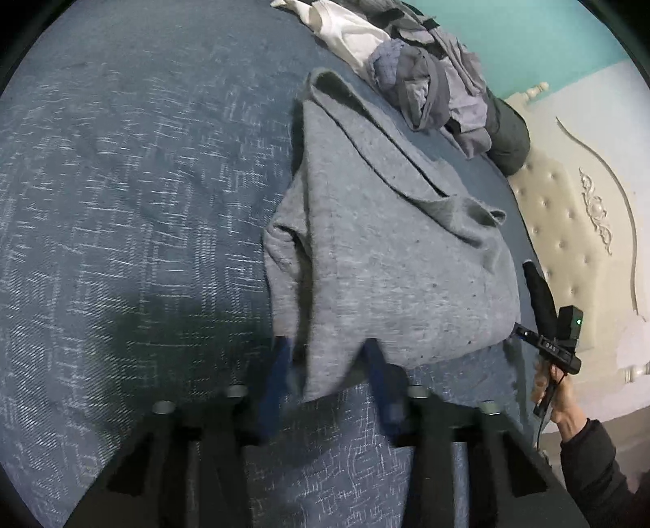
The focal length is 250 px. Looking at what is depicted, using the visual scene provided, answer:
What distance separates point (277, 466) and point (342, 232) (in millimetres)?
143

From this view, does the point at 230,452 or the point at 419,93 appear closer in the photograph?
the point at 230,452

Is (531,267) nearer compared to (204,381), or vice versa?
(204,381)

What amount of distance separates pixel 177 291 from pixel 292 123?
0.17 m

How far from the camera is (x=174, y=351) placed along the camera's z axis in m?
0.10

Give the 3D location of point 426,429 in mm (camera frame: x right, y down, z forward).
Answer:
(29, 46, 57)

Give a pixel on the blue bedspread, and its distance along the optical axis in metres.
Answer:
(122, 203), 0.095 metres

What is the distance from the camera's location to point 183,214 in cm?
11.7

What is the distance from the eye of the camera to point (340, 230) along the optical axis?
0.468 ft

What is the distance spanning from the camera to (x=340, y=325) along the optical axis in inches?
4.85

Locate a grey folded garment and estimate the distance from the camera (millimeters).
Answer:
[386,264], 157 millimeters

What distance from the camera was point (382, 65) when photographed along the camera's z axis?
320mm

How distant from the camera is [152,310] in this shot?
0.10 metres

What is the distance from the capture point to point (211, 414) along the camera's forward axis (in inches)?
2.47

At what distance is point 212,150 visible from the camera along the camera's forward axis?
137mm

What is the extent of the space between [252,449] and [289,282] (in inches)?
3.90

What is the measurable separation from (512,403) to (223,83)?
0.65 meters

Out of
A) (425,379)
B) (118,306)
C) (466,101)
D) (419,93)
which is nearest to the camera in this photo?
(118,306)

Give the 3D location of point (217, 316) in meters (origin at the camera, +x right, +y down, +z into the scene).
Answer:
(-0.055, 0.022, 0.116)
